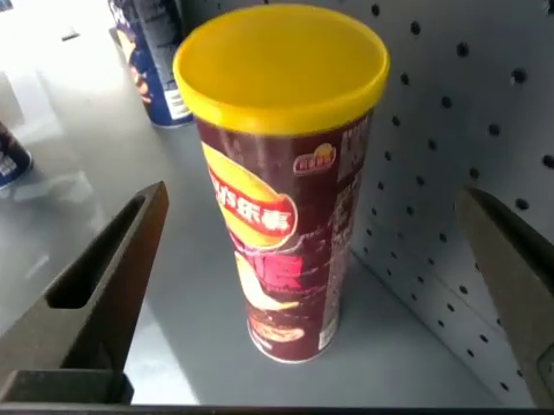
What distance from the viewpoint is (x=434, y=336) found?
0.27 m

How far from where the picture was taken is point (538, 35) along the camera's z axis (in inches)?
4.95

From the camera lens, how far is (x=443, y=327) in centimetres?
25.3

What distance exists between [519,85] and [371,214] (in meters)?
0.14

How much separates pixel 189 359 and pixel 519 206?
231 mm

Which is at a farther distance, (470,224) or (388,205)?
(388,205)

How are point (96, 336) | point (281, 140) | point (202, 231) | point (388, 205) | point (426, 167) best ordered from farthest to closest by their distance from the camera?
point (202, 231) > point (388, 205) > point (426, 167) > point (281, 140) > point (96, 336)

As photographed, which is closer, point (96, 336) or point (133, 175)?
point (96, 336)

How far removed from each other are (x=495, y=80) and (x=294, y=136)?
0.09m

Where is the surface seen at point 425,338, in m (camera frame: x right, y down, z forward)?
(0.106, 0.094, 0.266)

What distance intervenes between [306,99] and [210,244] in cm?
24.3

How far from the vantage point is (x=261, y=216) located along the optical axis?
140 mm

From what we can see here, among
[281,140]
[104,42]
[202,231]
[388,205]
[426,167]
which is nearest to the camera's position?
[281,140]

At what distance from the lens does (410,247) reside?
0.791 feet

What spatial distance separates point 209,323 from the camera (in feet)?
0.95

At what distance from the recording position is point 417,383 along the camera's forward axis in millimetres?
251

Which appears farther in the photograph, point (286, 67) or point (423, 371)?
point (423, 371)

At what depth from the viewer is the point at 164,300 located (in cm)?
30.3

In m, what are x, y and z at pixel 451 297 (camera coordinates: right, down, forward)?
(0.108, 0.056, 0.231)

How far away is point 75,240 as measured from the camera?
0.35 metres

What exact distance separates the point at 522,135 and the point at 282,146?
10.2 cm

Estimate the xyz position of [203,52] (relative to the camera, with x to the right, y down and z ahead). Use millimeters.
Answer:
(-24, -51, 126)

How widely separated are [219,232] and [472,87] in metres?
0.24
